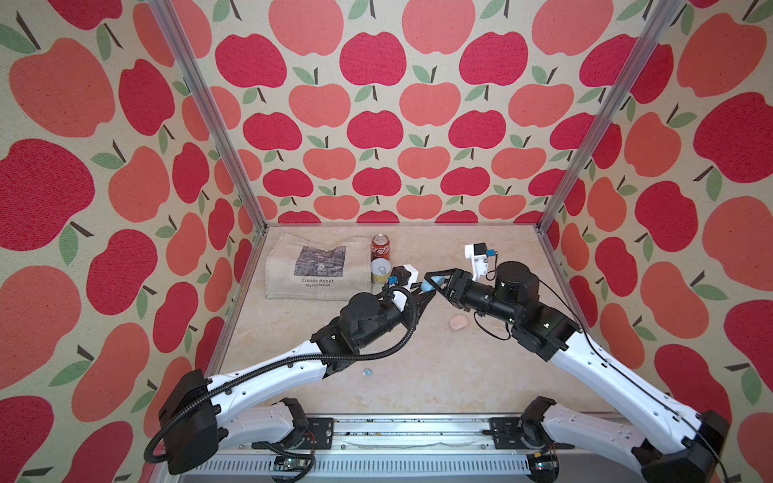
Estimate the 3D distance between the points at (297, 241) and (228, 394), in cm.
74.7
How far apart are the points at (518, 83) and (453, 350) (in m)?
0.82
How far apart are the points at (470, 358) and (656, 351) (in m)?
0.45
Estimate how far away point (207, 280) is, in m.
0.92
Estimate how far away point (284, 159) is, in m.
1.06
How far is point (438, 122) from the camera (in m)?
0.98
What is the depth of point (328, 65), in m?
0.84
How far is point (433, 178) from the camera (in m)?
1.12
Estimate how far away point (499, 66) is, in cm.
84.6
